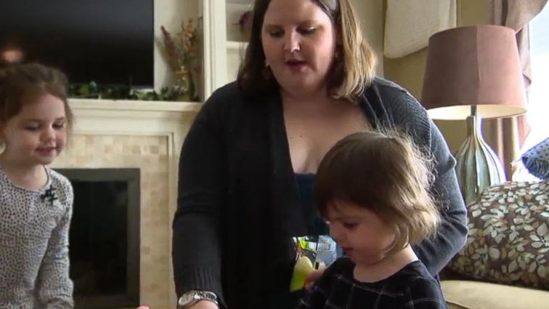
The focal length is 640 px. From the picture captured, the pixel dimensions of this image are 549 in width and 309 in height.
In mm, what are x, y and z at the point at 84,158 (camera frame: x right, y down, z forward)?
(-867, 16, 2930)

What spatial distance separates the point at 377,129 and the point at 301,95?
141 mm

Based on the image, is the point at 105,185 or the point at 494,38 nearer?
the point at 494,38

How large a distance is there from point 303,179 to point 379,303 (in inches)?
11.0

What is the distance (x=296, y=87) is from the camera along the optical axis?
1011 mm

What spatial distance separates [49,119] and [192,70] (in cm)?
209

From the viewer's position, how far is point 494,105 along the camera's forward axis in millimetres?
2077

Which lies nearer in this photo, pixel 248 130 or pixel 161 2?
pixel 248 130

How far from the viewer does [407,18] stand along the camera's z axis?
3.14 metres

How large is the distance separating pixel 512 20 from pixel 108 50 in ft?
5.81

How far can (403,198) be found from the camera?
769 mm

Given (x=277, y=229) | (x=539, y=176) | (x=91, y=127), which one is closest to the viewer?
(x=277, y=229)

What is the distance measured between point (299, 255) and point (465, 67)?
133 centimetres

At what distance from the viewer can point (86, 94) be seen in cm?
290

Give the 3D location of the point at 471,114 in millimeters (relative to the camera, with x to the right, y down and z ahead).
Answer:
(677, -137, 2193)

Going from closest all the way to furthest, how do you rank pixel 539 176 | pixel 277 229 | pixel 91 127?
pixel 277 229
pixel 539 176
pixel 91 127

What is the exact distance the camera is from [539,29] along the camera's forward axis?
2.50m

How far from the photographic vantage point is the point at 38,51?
2.90 m

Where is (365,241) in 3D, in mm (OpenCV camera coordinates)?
(109, 103, 767)

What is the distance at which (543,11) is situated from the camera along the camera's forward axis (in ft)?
8.17

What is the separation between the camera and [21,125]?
1052 mm

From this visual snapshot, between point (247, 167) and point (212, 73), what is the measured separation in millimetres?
2068
